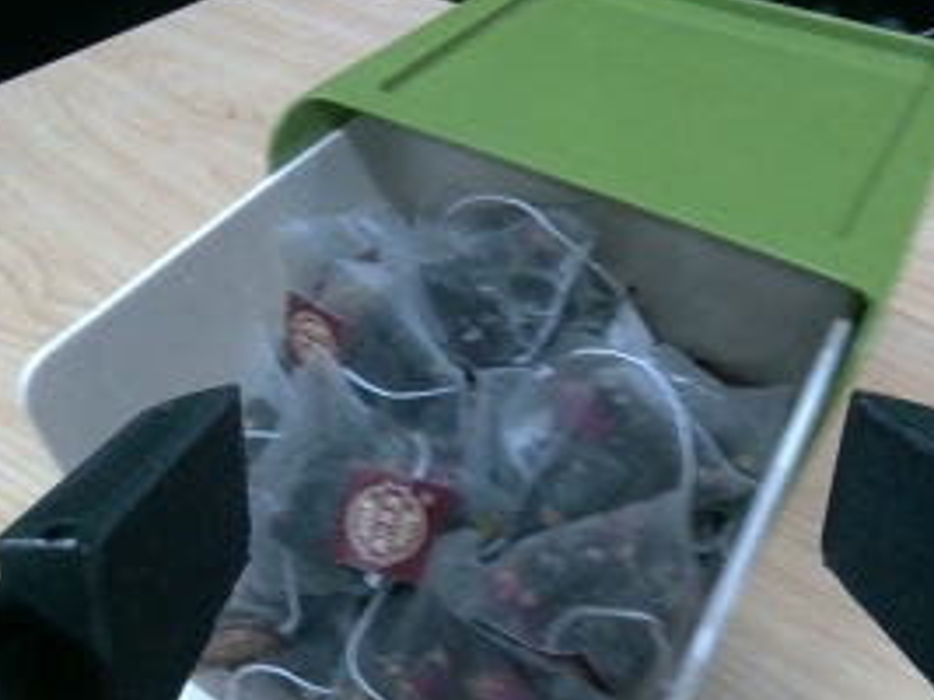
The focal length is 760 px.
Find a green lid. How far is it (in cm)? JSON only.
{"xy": [746, 113], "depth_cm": 19.2}
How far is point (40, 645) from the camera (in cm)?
6.3
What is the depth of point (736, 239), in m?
0.150
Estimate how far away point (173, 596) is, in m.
0.075
